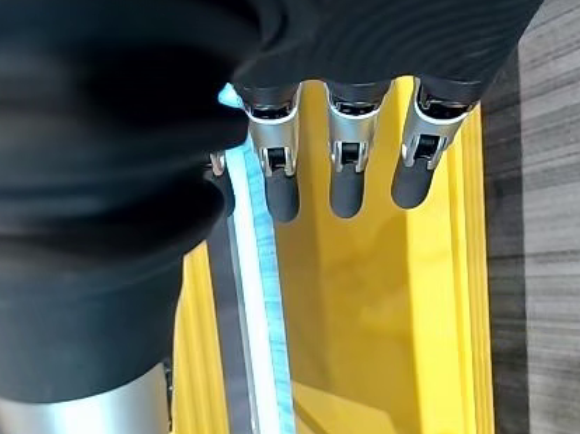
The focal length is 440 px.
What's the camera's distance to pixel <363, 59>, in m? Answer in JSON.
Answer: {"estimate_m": 0.091}
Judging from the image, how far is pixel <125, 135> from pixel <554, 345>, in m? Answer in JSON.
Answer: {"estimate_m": 0.672}
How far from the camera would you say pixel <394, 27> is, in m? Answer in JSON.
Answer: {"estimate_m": 0.081}
